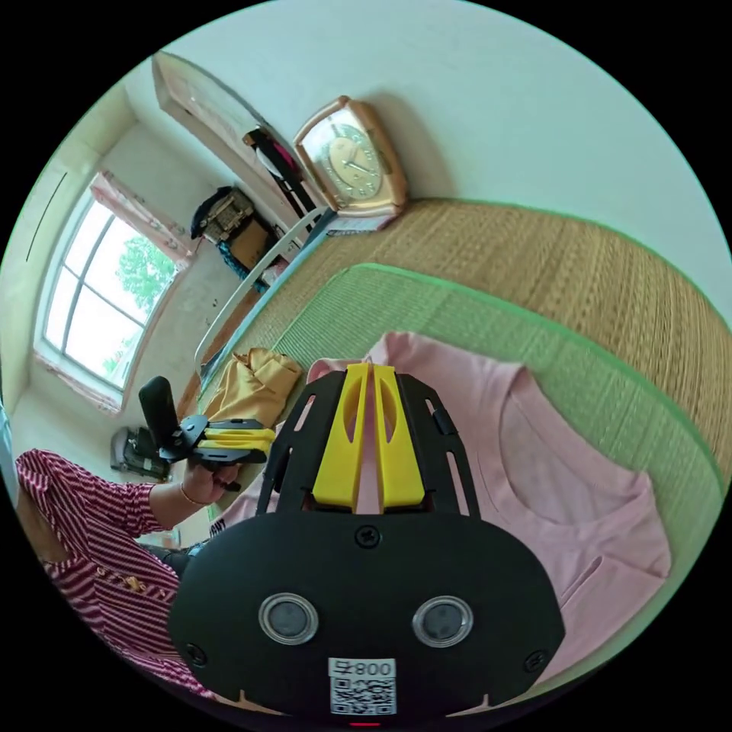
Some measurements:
camera-to-surface at <219, 510> distance (millimeters)	436
the surface at <357, 229> distance to camera (millimeters)	658
foreground pick, the surface at <366, 234> vs the surface at <523, 384>	surface at <523, 384>
camera range to the surface at <348, 210> (millimeters)	747
camera-to-surface at <535, 405> distance (millimeters)	223
depth reading for the surface at <405, 505> (millimeters)	60
